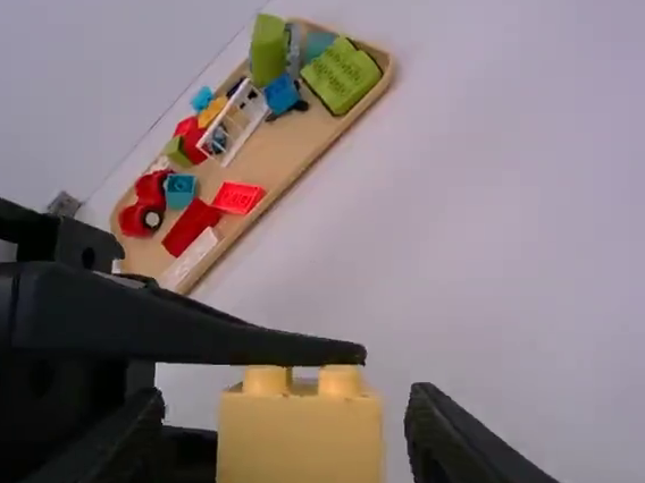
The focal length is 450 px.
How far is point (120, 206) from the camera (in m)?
0.65
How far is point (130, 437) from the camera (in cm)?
7.5
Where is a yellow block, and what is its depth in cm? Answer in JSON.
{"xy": [301, 447], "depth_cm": 8.8}
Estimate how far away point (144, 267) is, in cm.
52.3
